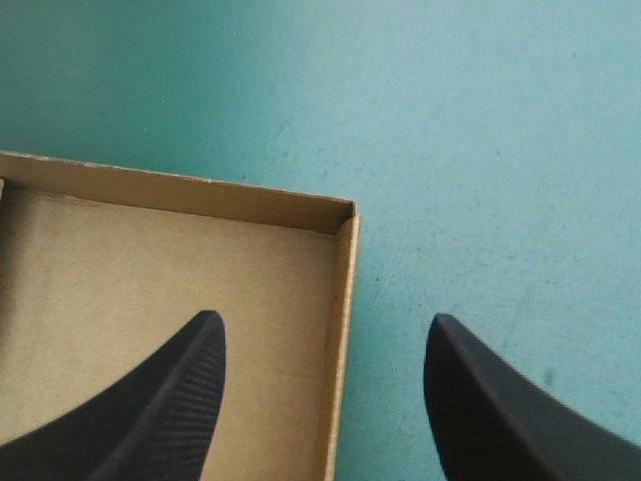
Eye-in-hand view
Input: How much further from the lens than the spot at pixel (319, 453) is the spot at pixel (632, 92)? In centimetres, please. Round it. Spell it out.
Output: Five centimetres.
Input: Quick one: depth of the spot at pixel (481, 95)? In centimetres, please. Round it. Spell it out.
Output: Thirty-three centimetres.
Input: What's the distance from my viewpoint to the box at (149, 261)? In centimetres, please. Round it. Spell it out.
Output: Thirty-two centimetres.
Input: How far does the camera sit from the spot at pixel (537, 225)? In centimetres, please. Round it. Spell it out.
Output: Thirty-two centimetres.
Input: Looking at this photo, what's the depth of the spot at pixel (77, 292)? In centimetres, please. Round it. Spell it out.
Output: Thirty-two centimetres.
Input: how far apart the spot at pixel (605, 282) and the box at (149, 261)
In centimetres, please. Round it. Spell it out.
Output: Twenty-nine centimetres.
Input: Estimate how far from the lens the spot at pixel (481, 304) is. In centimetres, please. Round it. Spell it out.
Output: Thirty-one centimetres.
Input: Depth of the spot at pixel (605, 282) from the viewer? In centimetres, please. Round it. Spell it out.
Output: Thirty-one centimetres.
